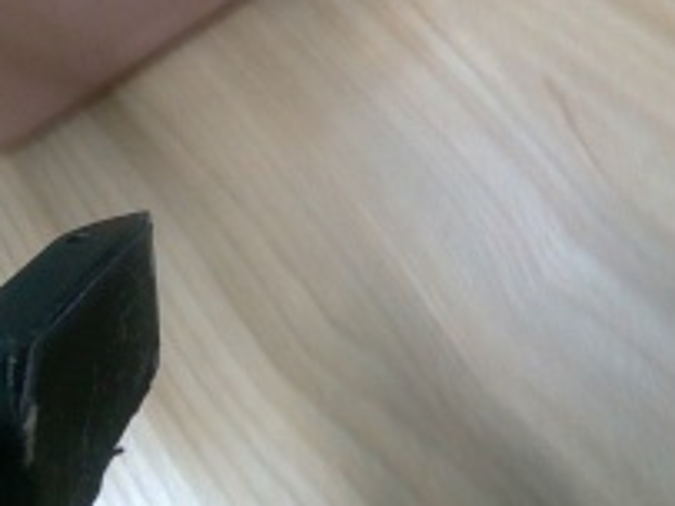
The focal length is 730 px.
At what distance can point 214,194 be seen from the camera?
224 mm

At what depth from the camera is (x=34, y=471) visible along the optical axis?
6.7 cm

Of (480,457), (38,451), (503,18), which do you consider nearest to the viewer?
(38,451)

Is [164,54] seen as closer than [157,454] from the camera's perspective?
No

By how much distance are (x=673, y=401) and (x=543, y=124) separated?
8.7 cm

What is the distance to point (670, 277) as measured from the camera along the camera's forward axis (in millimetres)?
188

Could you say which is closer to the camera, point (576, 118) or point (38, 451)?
point (38, 451)

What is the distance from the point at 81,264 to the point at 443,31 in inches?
7.30

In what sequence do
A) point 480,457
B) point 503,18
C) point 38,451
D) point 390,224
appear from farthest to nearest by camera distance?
point 503,18, point 390,224, point 480,457, point 38,451

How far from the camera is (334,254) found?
0.682 feet

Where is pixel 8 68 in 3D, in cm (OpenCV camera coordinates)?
(-10.0, -5.6, 22.0)

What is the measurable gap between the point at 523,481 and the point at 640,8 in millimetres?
155

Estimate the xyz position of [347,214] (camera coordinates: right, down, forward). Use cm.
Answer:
(0.3, -1.1, 21.3)

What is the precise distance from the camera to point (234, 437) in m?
0.189

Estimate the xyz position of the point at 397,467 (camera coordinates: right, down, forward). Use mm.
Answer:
(15, 52, 179)

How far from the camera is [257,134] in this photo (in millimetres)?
231

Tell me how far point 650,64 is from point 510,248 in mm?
77

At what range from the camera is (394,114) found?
226mm

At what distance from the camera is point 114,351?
3.30 inches

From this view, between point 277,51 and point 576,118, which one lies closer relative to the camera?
point 576,118

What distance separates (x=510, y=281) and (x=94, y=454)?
137mm

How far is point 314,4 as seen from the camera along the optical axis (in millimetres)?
253

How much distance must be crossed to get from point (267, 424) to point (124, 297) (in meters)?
0.110
